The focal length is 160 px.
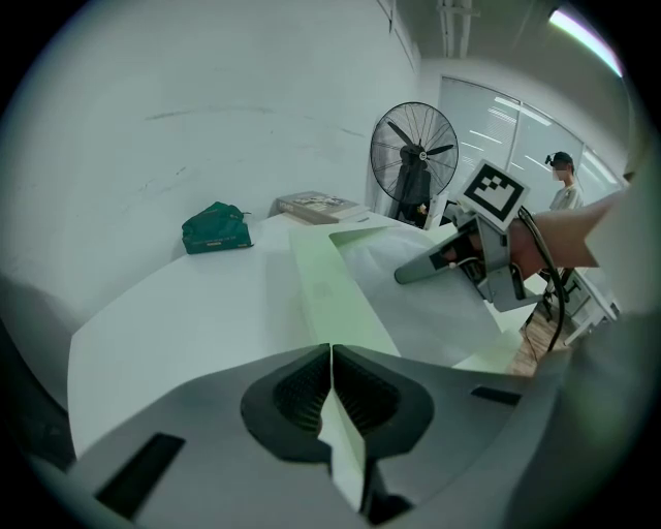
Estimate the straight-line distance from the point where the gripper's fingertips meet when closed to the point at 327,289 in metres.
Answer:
0.06

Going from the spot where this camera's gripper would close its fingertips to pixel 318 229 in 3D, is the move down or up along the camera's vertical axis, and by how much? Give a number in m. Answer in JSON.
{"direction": "up", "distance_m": 0.117}

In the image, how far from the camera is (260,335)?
0.18 meters

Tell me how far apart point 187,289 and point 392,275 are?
34.5 centimetres

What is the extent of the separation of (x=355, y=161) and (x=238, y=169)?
73.7cm

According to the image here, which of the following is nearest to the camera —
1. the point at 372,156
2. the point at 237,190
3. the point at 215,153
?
the point at 215,153

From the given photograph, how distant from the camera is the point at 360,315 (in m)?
0.14

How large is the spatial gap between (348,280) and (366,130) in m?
1.07

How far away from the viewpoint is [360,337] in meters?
0.13

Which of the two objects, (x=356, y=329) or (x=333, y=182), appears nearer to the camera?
(x=356, y=329)

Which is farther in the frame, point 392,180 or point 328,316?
point 392,180

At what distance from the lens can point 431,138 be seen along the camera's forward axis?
2.932 ft

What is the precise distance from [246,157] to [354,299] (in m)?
0.47

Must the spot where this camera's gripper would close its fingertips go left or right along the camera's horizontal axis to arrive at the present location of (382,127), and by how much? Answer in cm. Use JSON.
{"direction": "right", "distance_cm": 34.4}

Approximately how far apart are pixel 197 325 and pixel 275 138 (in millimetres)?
533

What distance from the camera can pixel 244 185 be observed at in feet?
1.29

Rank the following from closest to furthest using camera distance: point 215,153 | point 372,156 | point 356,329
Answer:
point 356,329 < point 215,153 < point 372,156

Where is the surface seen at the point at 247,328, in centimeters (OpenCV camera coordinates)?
(-11.1, 8.2, 18.5)

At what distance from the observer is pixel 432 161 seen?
1.01 meters

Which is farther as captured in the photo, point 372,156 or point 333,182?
point 372,156

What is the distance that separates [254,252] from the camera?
0.31 metres

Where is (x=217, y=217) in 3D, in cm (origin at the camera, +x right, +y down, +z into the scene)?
(-23.1, -10.0, 27.0)

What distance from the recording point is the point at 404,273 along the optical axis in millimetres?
200

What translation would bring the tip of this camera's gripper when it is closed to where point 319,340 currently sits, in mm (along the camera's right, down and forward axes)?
(-18, 11, 18)

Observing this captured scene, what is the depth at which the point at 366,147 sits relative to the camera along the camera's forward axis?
86.4 cm

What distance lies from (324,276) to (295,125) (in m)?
0.57

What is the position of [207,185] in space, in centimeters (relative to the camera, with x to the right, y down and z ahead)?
(-31.1, -20.4, 30.5)
